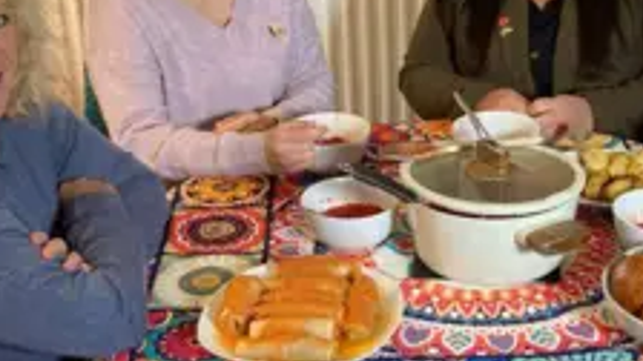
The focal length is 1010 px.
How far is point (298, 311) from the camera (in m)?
0.99
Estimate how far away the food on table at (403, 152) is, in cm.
149.5
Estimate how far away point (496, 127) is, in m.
1.47
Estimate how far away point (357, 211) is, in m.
1.26
